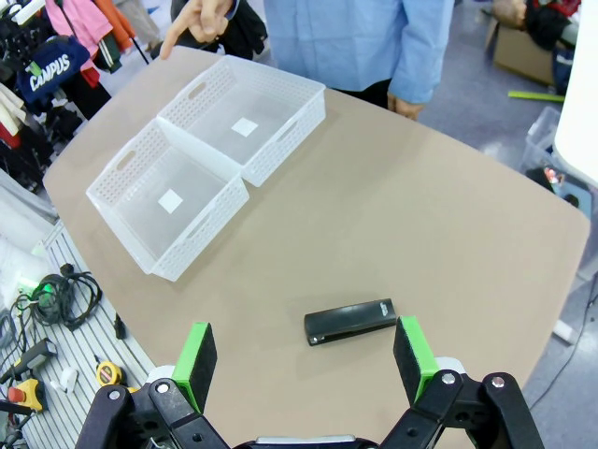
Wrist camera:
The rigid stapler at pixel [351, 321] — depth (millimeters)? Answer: 402 mm or so.
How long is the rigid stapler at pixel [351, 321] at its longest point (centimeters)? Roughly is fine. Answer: Roughly 11 cm.
